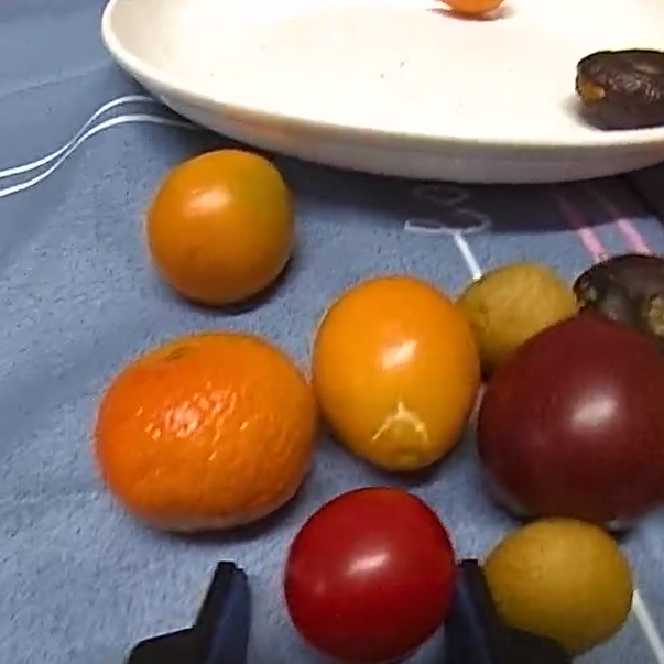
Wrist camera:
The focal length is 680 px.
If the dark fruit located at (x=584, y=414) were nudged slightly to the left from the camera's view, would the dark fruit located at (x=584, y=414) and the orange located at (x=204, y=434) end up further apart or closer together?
Closer together

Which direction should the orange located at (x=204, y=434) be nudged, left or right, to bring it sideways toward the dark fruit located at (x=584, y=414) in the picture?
Right

